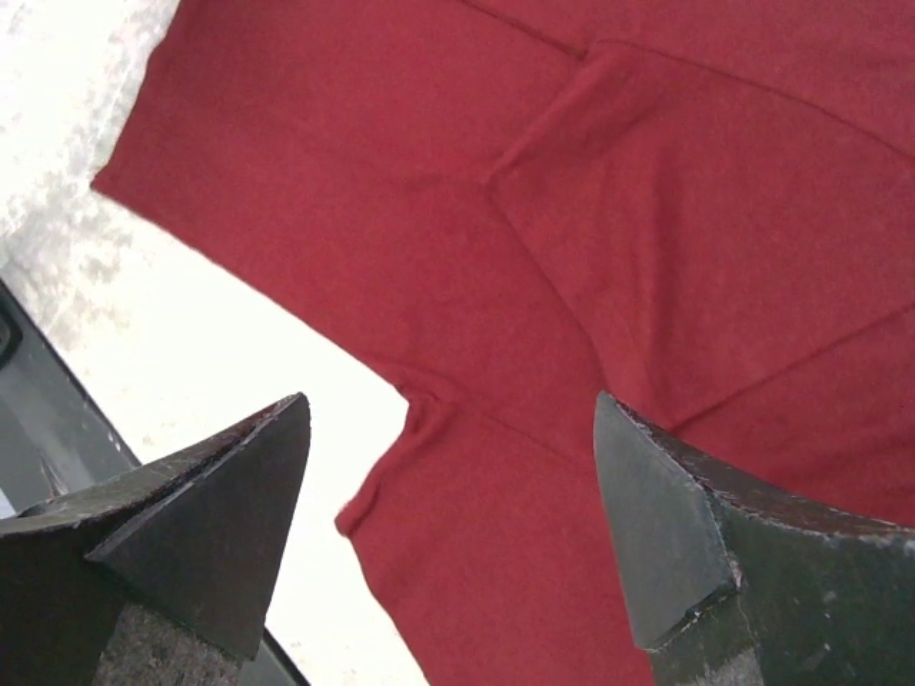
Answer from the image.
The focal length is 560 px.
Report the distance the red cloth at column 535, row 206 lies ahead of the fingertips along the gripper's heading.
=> 184 mm
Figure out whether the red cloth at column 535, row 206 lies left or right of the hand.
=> right
